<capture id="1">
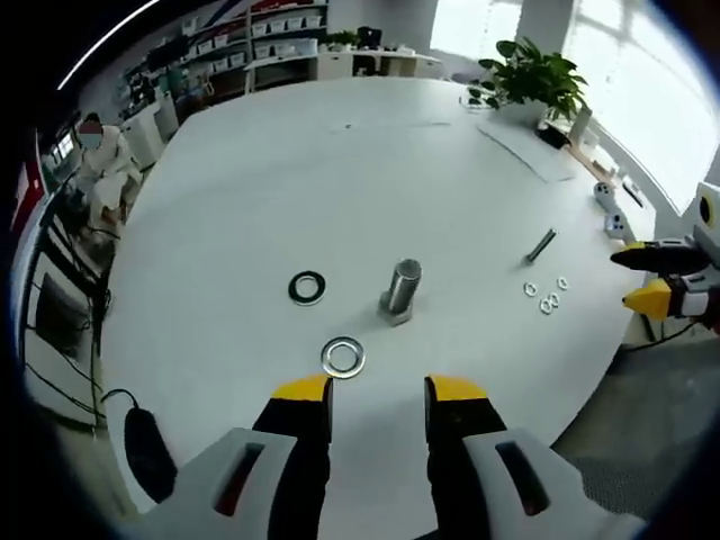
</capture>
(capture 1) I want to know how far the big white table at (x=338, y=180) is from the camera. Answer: 12.2 inches.
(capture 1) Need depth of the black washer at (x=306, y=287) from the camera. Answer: 8.7 inches.
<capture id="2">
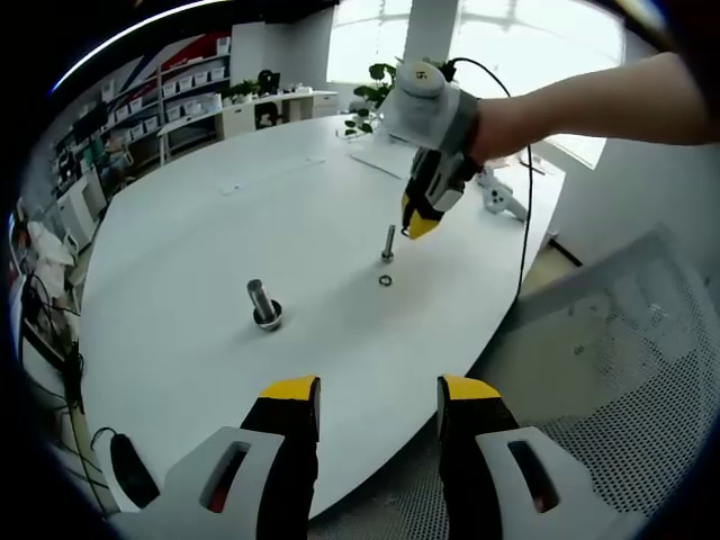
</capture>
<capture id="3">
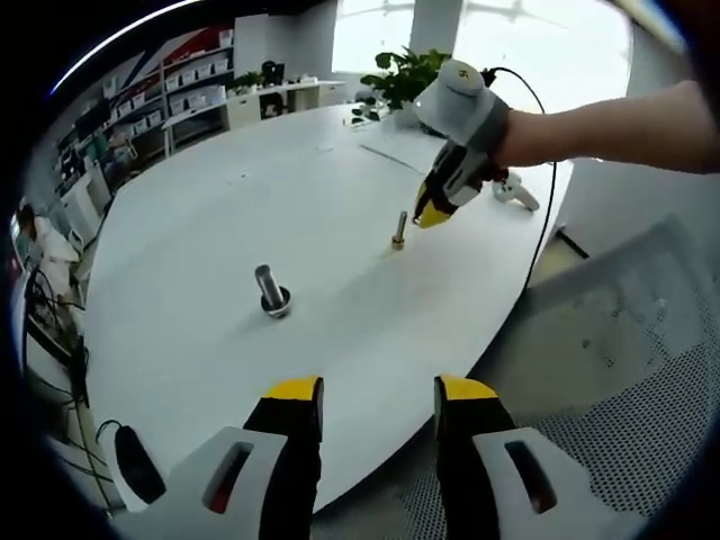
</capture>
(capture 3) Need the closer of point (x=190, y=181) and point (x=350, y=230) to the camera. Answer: Point (x=350, y=230).
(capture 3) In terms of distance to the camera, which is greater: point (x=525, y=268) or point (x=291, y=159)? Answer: Point (x=291, y=159).
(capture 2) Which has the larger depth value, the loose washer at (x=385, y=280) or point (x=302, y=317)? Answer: The loose washer at (x=385, y=280).
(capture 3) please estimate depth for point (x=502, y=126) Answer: 6.6 inches.
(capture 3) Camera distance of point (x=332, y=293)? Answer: 11.4 inches.
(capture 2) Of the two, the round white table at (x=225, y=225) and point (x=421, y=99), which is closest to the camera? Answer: Point (x=421, y=99).
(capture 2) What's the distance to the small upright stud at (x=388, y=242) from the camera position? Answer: 13.0 inches.
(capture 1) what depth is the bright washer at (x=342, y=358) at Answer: 7.4 inches.
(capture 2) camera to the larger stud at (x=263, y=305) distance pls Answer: 9.1 inches.
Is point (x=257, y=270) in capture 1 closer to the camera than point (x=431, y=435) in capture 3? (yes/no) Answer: No.
